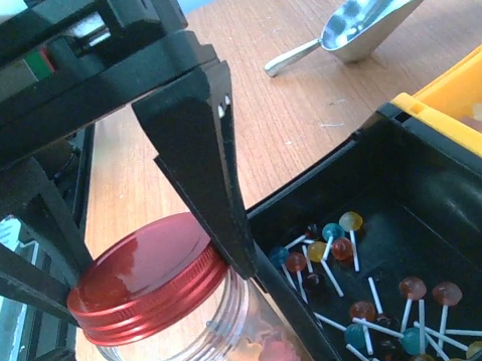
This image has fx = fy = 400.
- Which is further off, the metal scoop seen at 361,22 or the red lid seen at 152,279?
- The metal scoop
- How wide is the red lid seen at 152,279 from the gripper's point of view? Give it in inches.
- Roughly 2.1 in
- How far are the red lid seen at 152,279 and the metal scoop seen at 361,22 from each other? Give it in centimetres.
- Roughly 34.6 cm
